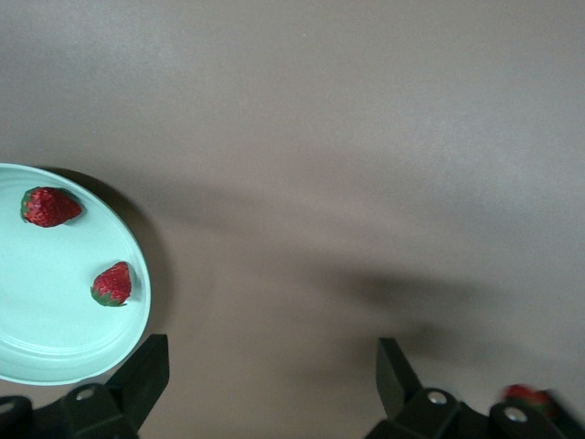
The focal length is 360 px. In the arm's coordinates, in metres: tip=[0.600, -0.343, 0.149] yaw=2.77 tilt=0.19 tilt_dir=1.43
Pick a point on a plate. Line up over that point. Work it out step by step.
Plate: pixel (55, 337)
Where the gripper would land: (275, 248)
Gap right in the picture ≈ -0.204 m
Gap up in the picture ≈ -0.080 m
Picture right, in the arm's axes = (cos(yaw), sin(yaw)) = (cos(2.77), sin(2.77)) = (-0.932, 0.363)
Picture up, in the arm's axes = (-sin(yaw), cos(yaw)) = (-0.363, -0.932)
Move = gap right × picture right + gap up × picture up = -0.204 × (-0.932, 0.363) + (-0.080) × (-0.363, -0.932) = (0.219, 0.001) m
Goal = tip + move = (0.600, -0.343) + (0.219, 0.001) = (0.819, -0.342) m
Distance to move = √(0.219² + 0.001²) = 0.219 m
Lined up already (within 0.02 m)? 0.219 ≥ 0.02, so no
